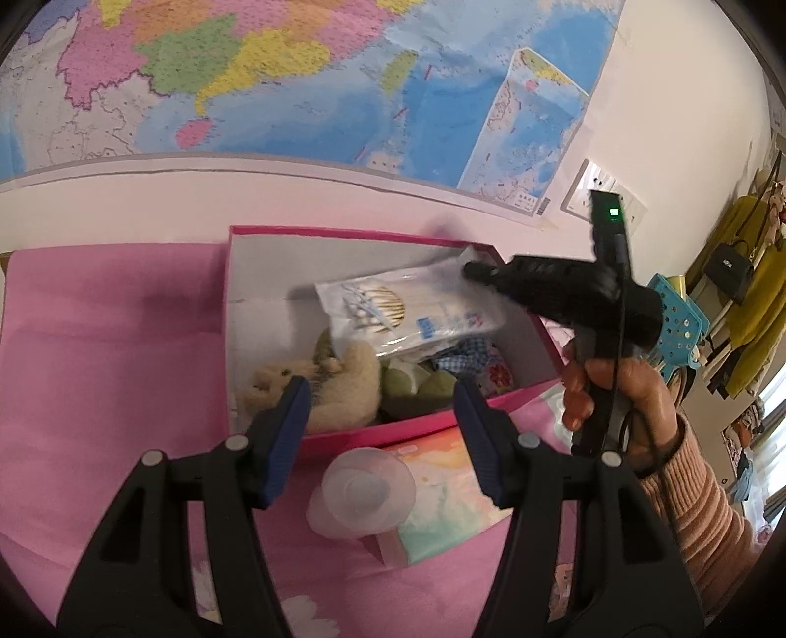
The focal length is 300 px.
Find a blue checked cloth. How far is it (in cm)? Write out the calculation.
Location: (466, 356)
Edges: (457, 344), (474, 376)
Span in pixels = sqrt((474 - 457)^2 + (376 - 344)^2) = 36 px
Physical span ≈ 3.6 cm
Distance = focal length * physical span / span in pixels = 300 * 3.6 / 36 = 30.0 cm
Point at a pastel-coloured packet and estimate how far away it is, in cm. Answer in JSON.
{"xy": [441, 495], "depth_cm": 17.3}
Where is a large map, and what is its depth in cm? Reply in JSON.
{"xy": [294, 78], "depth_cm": 19.0}
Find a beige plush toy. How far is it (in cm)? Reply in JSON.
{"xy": [344, 388], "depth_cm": 20.0}
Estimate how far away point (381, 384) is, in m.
0.23
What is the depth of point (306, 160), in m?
0.25
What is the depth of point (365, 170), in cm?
27.5
